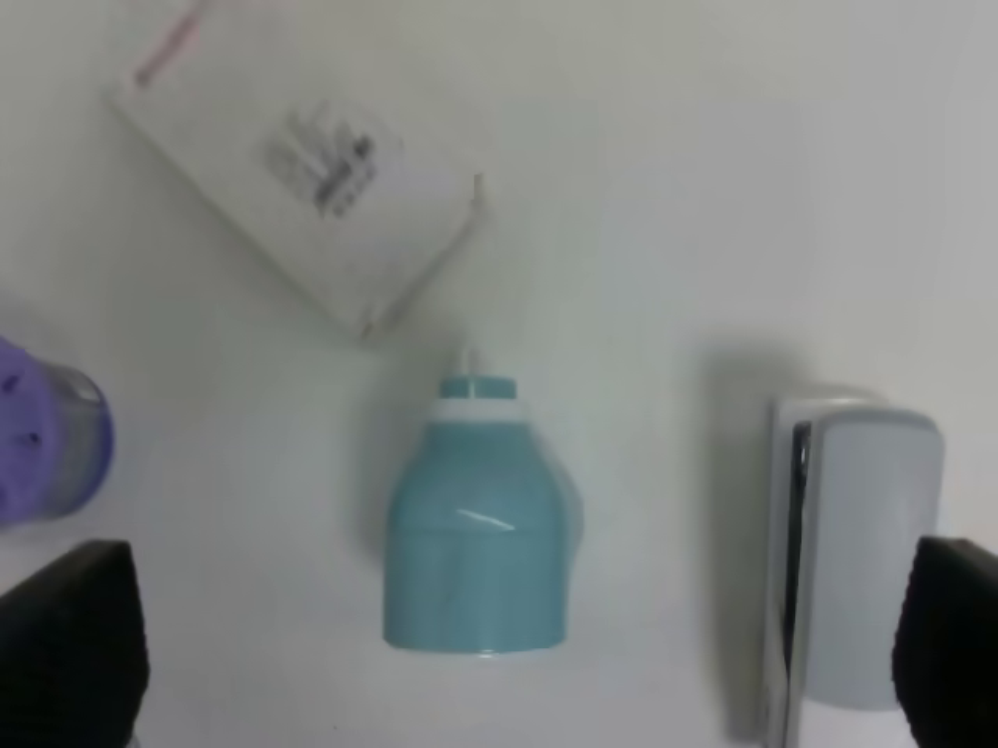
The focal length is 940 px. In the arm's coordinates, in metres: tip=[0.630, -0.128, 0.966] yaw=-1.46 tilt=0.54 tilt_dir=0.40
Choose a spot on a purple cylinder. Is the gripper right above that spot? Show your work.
Purple cylinder: pixel (56, 429)
Going straight down, the gripper lands at: (616, 539)
Offset right in the picture ≈ -0.193 m
Offset up in the picture ≈ 0.042 m
Picture right, in the arm's axes = (cos(yaw), sin(yaw)) = (cos(-1.46), sin(-1.46)) = (0.111, -0.994)
Picture up, in the arm's axes = (-sin(yaw), cos(yaw)) = (0.994, 0.111)
Move = offset right × picture right + offset up × picture up = -0.193 × (0.111, -0.994) + 0.042 × (0.994, 0.111) = (0.020, 0.197) m
Target = tip + move = (0.630, -0.128) + (0.020, 0.197) = (0.650, 0.069) m
Distance to move = √(0.020² + 0.197²) = 0.198 m
Lined up (within 0.02 m)? 0.198 ≥ 0.02, so no
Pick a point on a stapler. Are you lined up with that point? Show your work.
Stapler: pixel (858, 460)
Going straight down, the gripper lands at: (616, 539)
Offset right in the picture ≈ 0.071 m
Offset up in the picture ≈ 0.026 m
Picture right, in the arm's axes = (cos(yaw), sin(yaw)) = (cos(-1.46), sin(-1.46)) = (0.111, -0.994)
Picture up, in the arm's axes = (-sin(yaw), cos(yaw)) = (0.994, 0.111)
Move = offset right × picture right + offset up × picture up = 0.071 × (0.111, -0.994) + 0.026 × (0.994, 0.111) = (0.034, -0.068) m
Target = tip + move = (0.630, -0.128) + (0.034, -0.068) = (0.664, -0.196) m
Distance to move = √(0.034² + (-0.068)²) = 0.076 m
Lined up (within 0.02 m)? 0.076 ≥ 0.02, so no
